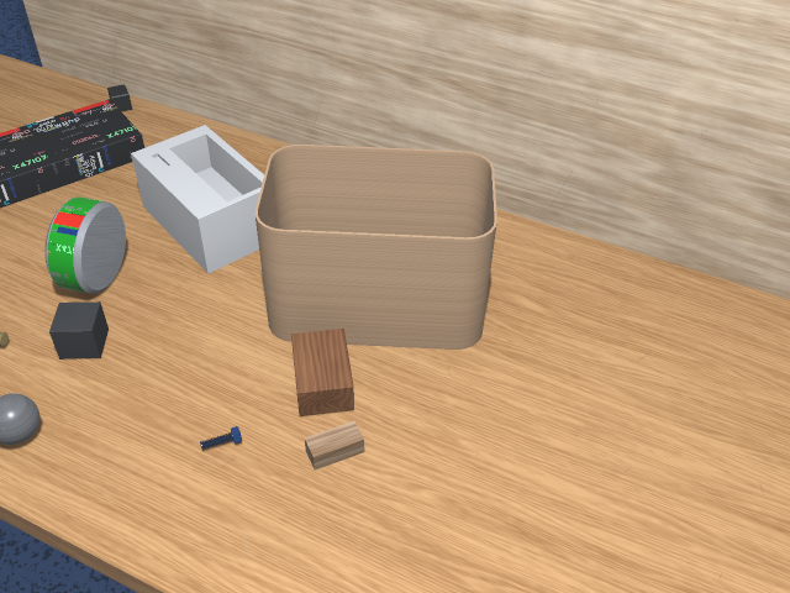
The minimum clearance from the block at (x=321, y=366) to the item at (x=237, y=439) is 2.0 inches.
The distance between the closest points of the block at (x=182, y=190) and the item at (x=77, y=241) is 1.7 inches.
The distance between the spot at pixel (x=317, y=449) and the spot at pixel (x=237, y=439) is 2.6 inches.
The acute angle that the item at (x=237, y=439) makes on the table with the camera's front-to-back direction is 67°.
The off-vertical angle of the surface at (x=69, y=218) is 75°.
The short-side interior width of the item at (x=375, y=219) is 4.6 inches.
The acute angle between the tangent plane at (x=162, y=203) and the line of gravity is 0°.
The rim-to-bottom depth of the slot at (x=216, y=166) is 1.6 inches.
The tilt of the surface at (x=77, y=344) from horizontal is 90°.
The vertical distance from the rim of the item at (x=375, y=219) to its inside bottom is 4.9 inches.
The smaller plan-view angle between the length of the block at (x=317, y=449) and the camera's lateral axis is 25°.
